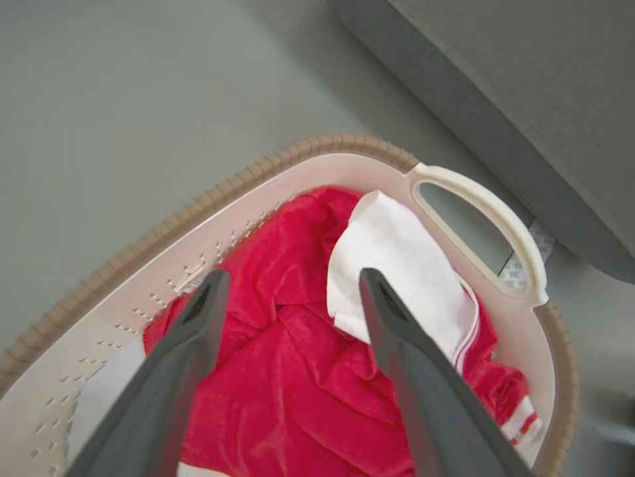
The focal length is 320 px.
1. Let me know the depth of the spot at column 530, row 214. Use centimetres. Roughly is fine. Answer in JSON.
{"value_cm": 39}
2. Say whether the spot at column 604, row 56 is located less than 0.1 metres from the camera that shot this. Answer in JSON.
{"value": false}
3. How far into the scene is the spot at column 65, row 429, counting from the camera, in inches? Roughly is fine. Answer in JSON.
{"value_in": 7}
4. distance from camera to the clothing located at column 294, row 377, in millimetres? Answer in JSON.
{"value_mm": 194}
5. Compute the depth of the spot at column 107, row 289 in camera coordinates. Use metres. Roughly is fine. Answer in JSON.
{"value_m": 0.15}
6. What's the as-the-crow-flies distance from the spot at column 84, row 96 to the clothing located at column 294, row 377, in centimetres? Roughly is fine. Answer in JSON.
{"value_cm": 35}
